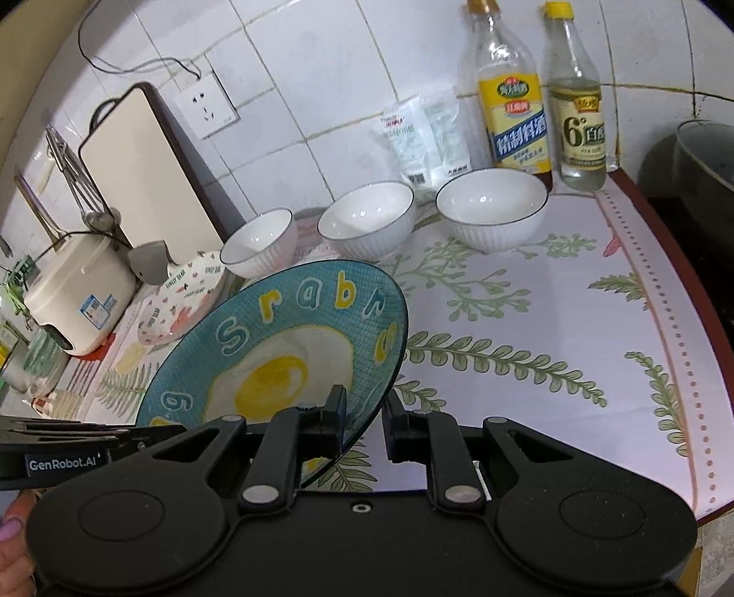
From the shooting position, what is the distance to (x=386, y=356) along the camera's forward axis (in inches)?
6.49

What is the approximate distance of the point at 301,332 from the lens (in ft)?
0.755

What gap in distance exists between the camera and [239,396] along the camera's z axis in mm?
215

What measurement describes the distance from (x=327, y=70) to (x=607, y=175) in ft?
1.372

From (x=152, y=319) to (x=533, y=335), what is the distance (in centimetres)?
58.0

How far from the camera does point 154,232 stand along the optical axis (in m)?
0.593

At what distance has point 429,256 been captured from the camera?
1.258 ft

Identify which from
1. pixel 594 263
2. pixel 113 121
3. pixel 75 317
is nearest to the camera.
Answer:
pixel 594 263

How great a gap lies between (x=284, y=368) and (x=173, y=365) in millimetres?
89

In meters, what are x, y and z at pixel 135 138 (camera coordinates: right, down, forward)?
(-0.399, -0.318, 0.444)

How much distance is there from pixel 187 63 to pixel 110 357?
0.562m

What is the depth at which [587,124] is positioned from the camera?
11.39 inches

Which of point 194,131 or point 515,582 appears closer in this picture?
point 515,582

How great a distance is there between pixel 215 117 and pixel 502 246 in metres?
0.460

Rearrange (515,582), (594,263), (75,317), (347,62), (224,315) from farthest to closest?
(75,317), (347,62), (594,263), (224,315), (515,582)

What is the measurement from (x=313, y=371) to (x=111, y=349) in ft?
2.011

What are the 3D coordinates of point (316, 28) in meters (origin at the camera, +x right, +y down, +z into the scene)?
(-0.057, -0.377, 0.321)

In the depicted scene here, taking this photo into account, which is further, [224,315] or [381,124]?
[381,124]

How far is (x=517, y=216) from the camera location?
34.1 cm

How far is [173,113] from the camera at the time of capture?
0.431 m

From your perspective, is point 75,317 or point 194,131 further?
point 75,317

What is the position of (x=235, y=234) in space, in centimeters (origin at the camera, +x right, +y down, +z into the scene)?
(-19.4, -12.9, 49.3)

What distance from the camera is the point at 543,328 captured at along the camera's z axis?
26.8 centimetres
